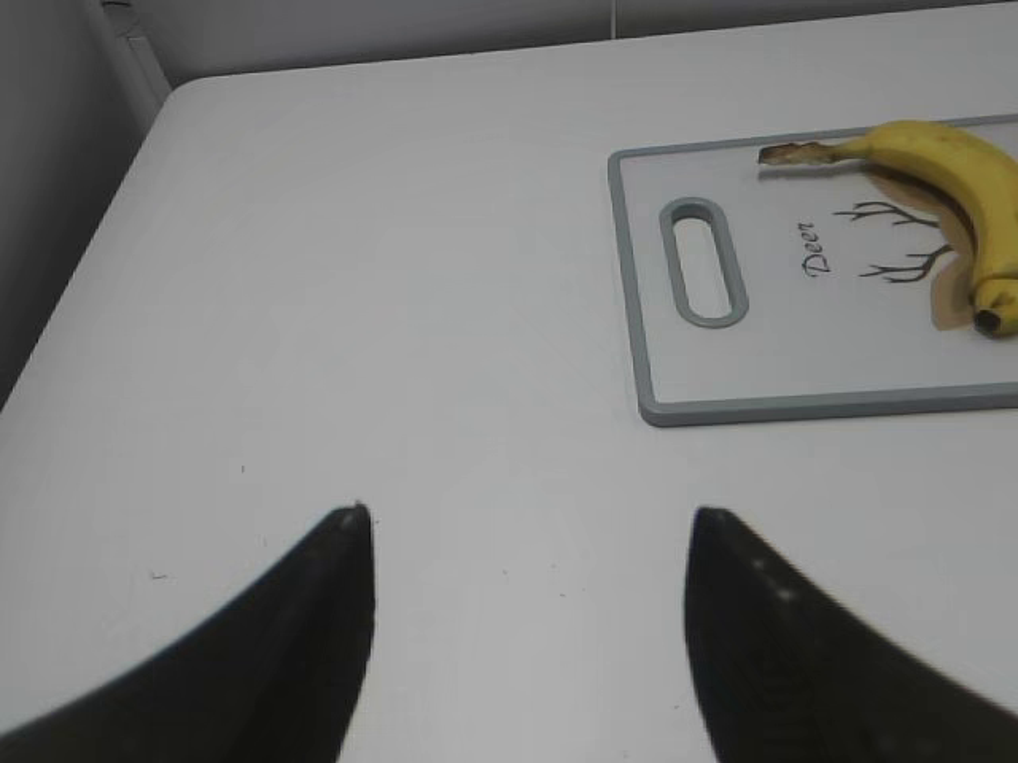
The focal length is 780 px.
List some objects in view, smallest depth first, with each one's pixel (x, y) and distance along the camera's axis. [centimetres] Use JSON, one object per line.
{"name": "gray cutting board", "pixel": [847, 313], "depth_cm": 42.8}
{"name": "yellow banana", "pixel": [982, 178], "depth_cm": 44.7}

